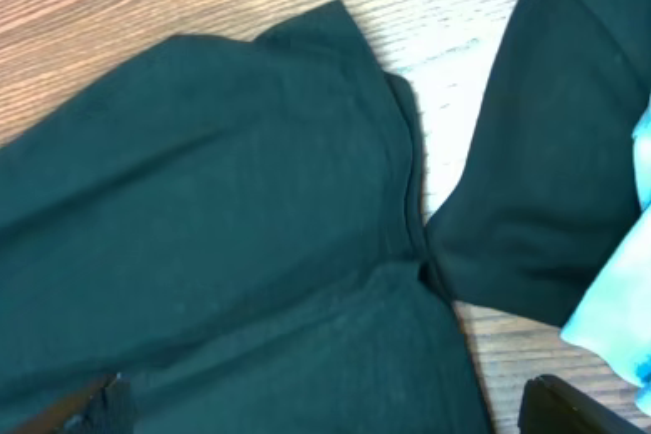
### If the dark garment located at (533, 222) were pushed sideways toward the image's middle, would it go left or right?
Left

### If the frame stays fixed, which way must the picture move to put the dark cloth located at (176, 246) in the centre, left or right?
Right

